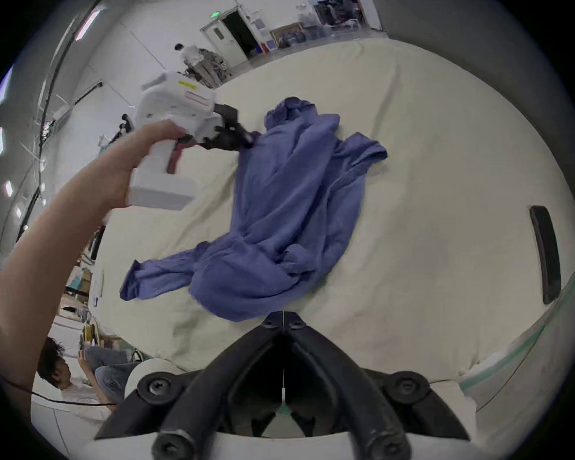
1. I'd like to know which is nearer the camera: pixel (373, 297) or pixel (414, 110).
pixel (373, 297)
2. Depth check: which is nearer the camera, pixel (335, 88) or pixel (224, 136)?
pixel (224, 136)
3. How far does pixel (334, 85) lie from the point of view of this shot in centimeters? Round it. Just the number.
37
4. Tell me how far into the scene pixel (371, 103) sits, measured from the camera. (in centimeters) Round it. Just the number.
29
5. Less than 8.2 centimetres between the lens and pixel (435, 191)?
nope
6. distance from pixel (435, 191) to pixel (224, 136) in centimeters? Round it. Just the number.
34
7. From pixel (414, 110), how far is pixel (371, 103) in centimeters? Round it. Just the number.
9
